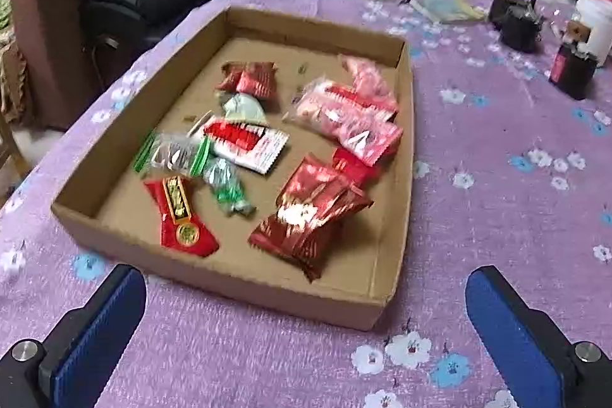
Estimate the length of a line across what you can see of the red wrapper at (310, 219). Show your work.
True size ~ 6.2 cm
Edge pixels: (284, 259), (342, 174)
Size in the image = sqrt((342 - 284)**2 + (259 - 174)**2) = 103 px
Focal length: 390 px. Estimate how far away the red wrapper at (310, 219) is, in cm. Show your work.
Depth = focal length * true size / size in the image = 390 * 6.2 / 103 = 23.5 cm
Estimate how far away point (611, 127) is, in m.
0.38
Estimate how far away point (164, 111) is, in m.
0.32
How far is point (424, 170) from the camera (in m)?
0.30
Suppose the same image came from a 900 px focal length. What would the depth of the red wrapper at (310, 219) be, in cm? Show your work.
Depth = focal length * true size / size in the image = 900 * 6.2 / 103 = 54.2 cm
